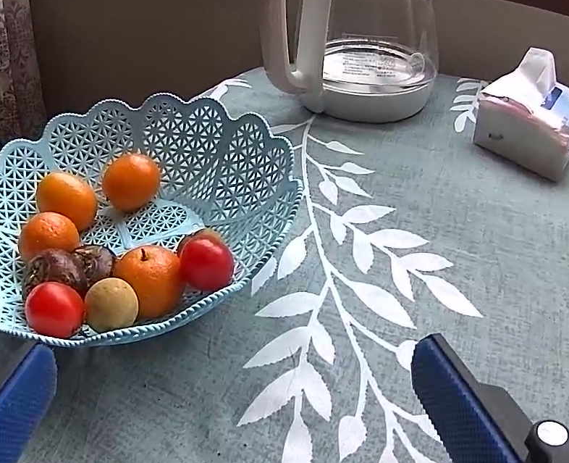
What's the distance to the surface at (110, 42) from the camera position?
approx. 77.8 centimetres
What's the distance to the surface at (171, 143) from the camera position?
approx. 32.1 centimetres
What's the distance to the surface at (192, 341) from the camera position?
approx. 23.0 centimetres
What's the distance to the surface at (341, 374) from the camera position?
approx. 21.5 centimetres
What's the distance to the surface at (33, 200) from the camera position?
approx. 28.2 centimetres
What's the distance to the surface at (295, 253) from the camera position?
approx. 27.9 centimetres
